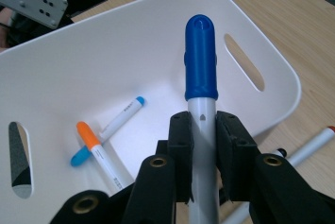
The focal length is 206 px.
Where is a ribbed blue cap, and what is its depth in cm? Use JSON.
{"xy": [200, 71], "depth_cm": 10.8}
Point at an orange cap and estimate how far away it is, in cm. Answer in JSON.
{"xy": [88, 134], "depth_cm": 27.7}
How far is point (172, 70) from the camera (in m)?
0.324
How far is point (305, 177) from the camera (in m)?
0.263
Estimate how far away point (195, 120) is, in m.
0.103
